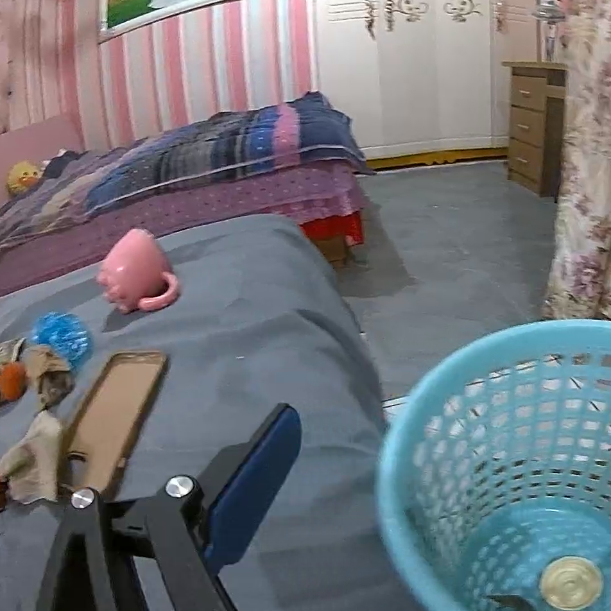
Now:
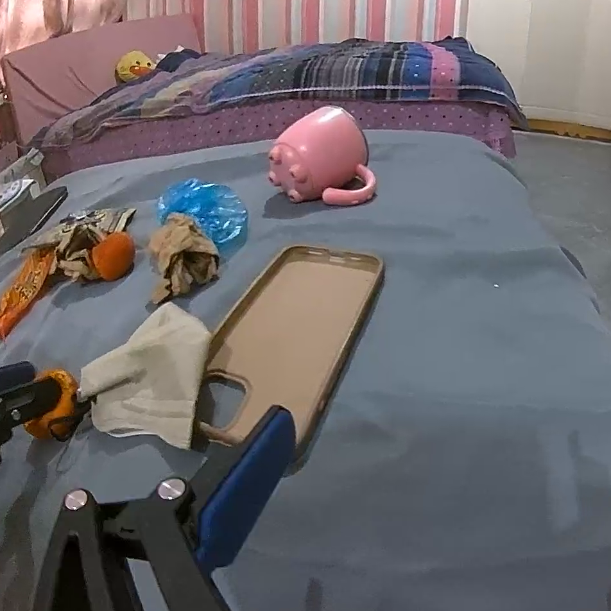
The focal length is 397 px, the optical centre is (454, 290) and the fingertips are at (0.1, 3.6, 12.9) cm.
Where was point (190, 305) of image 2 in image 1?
[58, 409]
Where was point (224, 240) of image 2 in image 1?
[76, 356]
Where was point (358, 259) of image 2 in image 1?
[152, 356]
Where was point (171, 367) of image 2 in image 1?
[42, 452]
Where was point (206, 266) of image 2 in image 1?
[64, 380]
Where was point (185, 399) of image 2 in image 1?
[51, 471]
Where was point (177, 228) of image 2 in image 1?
[38, 356]
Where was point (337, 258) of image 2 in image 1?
[141, 357]
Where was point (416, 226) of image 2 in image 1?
[196, 319]
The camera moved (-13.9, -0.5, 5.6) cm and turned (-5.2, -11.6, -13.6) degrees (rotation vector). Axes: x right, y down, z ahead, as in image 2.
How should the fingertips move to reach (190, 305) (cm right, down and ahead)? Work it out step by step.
In image 1: (58, 409)
Lens distortion: too large to triangulate
Depth ≈ 20.9 cm
Right of the camera ≈ -16.6 cm
Down from the camera ≈ 0.9 cm
From the fingertips = (right, down, depth) - fingertips = (-16.6, 0.9, 20.9) - (0.1, 3.6, 12.9) = (-16.7, -2.7, 8.0) cm
Between the fingers? no
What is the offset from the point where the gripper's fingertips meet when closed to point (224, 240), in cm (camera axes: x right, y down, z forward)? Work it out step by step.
In image 1: (76, 356)
Lens distortion: too large to triangulate
Depth ≈ 25.2 cm
Right of the camera ≈ -16.7 cm
Down from the camera ≈ -3.7 cm
From the fingertips = (right, down, depth) - fingertips = (-16.7, -3.7, 25.2) - (0.1, 3.6, 12.9) = (-16.8, -7.3, 12.3) cm
Between the fingers? no
